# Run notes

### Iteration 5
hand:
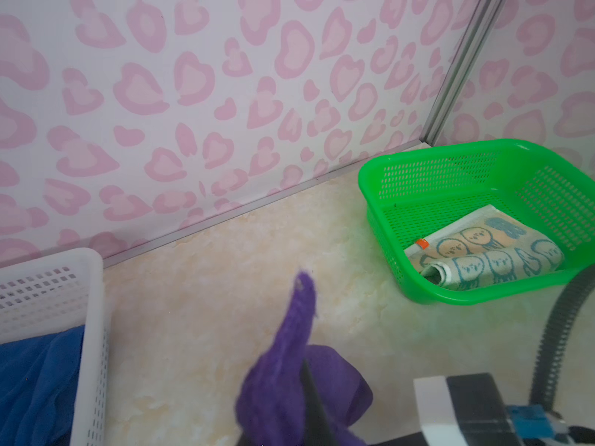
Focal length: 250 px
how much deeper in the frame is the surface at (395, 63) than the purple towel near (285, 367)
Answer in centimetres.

42.1

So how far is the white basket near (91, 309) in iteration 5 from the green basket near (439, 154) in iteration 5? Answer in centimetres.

57.8

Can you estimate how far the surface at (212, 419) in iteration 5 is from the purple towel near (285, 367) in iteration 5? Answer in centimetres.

31.3


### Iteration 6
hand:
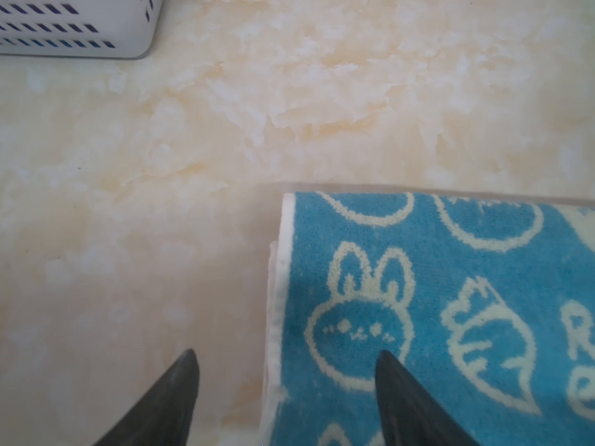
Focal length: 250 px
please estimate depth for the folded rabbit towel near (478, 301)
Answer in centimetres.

12.0


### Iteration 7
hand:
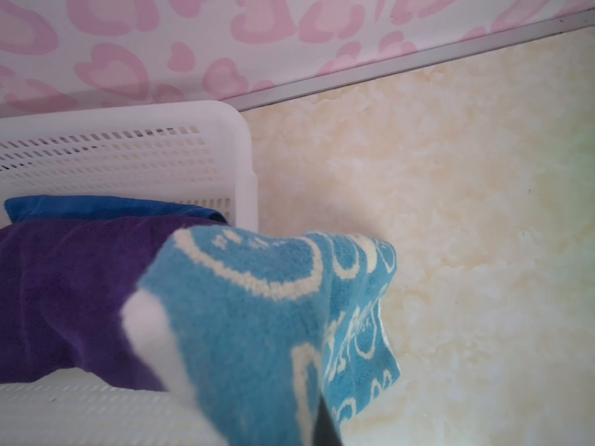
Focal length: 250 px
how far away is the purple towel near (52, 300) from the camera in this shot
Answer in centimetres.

23.4

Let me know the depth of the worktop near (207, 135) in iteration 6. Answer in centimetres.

16.6

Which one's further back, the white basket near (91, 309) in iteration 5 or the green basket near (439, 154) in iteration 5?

green basket

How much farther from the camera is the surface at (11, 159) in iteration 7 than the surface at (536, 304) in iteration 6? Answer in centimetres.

11.8

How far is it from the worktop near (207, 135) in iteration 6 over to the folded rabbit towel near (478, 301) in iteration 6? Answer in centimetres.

17.6

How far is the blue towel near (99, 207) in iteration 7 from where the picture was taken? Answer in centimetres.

28.0

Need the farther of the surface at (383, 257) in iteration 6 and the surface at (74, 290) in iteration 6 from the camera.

surface at (74, 290) in iteration 6

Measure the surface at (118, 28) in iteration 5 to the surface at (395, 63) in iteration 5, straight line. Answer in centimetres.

46.1

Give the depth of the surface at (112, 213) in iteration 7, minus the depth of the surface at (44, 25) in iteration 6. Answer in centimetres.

13.0

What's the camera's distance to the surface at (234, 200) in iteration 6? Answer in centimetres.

15.6

